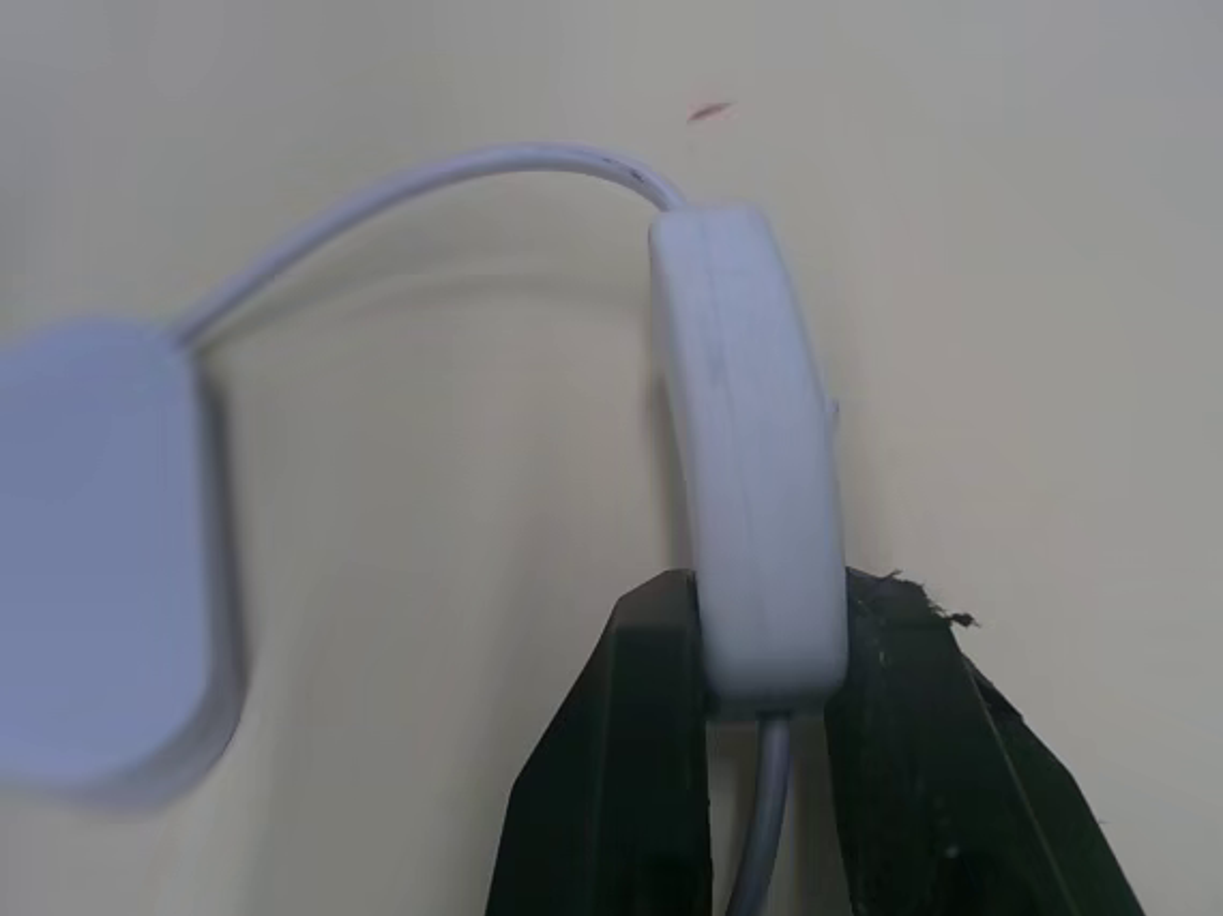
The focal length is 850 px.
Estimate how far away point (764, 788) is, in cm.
8.5
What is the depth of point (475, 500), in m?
0.12
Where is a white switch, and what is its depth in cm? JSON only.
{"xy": [745, 505], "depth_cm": 7.7}
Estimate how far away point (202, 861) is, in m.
0.11
